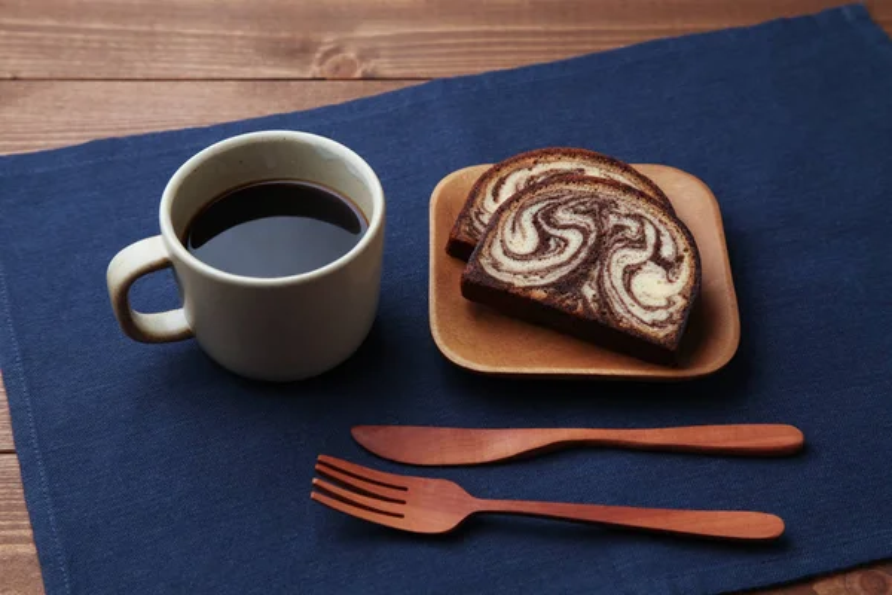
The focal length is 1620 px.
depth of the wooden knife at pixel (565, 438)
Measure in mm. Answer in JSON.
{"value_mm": 666}
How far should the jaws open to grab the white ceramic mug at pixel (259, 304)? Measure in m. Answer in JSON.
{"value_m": 0.102}
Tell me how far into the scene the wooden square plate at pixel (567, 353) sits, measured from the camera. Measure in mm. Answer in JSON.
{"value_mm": 687}
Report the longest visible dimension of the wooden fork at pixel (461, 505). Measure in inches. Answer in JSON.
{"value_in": 7.3}
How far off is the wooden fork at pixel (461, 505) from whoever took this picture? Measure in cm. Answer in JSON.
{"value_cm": 64.3}
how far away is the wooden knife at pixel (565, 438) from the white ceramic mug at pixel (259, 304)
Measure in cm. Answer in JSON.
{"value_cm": 13.8}
